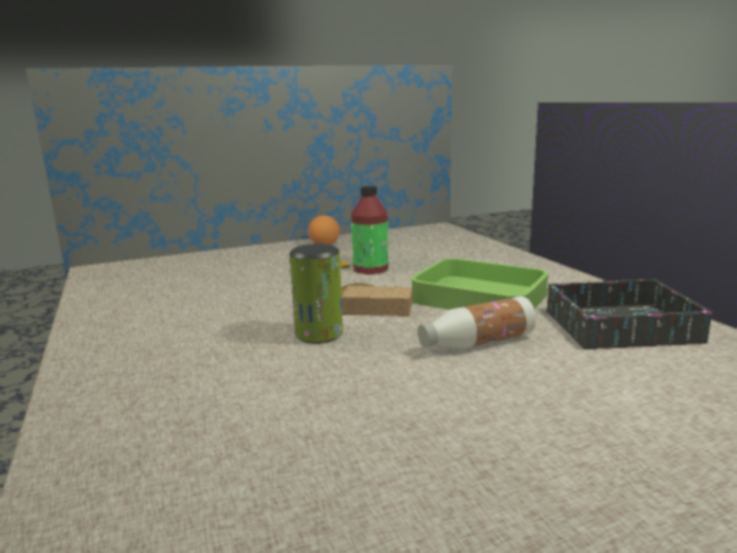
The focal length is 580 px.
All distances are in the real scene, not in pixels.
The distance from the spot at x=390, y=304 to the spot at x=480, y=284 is 19.5 cm.
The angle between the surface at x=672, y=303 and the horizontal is 89 degrees.
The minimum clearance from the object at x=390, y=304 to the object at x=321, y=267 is 4.6 cm.
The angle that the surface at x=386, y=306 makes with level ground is 89 degrees.
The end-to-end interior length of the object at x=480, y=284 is 17.3 cm.
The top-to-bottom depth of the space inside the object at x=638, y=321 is 3.9 cm.
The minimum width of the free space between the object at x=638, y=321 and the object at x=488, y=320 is 5.0 cm.
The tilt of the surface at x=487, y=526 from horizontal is 0 degrees.
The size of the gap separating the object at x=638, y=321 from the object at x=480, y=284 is 1.7 cm.
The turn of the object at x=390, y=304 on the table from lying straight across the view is 8 degrees.
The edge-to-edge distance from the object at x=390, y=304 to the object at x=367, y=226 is 15.2 cm.
